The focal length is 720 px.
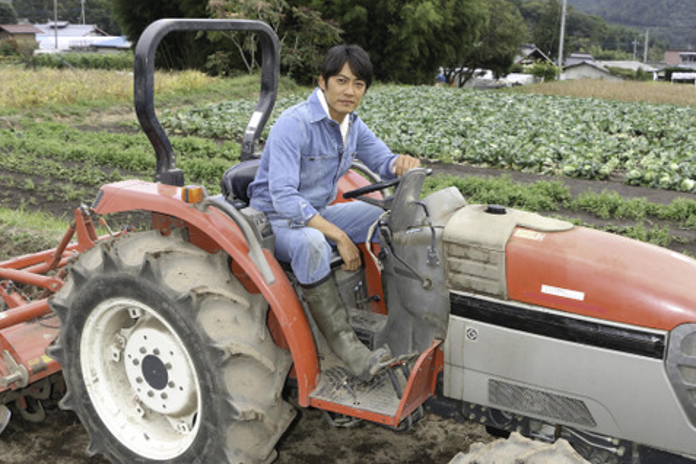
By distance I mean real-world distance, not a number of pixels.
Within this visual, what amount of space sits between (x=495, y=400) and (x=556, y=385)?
26 centimetres

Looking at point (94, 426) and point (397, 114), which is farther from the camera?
point (397, 114)

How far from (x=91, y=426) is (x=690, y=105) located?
2397cm

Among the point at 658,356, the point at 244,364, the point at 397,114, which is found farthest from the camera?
the point at 397,114

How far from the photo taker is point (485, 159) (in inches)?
443

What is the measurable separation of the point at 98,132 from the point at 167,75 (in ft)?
37.6

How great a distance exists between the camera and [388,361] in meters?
2.86

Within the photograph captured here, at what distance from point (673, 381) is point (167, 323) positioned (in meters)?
1.89

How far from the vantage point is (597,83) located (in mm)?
33223

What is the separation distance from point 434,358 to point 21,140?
1082 cm

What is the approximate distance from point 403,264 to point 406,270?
0.03m

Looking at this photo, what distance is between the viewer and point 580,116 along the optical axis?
55.4ft

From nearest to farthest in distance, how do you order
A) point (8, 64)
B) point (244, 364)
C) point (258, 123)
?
1. point (244, 364)
2. point (258, 123)
3. point (8, 64)

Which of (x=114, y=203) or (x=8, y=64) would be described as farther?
(x=8, y=64)

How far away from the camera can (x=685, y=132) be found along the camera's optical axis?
574 inches

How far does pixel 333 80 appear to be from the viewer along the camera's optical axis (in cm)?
303

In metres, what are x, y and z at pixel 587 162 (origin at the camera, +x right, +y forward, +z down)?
(3.53, 10.75, -1.02)

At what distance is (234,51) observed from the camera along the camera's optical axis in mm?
30330

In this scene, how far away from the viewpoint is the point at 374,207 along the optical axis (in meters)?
3.20

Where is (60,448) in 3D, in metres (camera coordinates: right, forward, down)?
(-1.41, 3.51, 1.06)

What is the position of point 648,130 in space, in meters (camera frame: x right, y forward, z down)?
(6.07, 14.73, -2.05)

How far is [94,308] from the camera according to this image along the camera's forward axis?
124 inches

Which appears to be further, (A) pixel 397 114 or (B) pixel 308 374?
(A) pixel 397 114
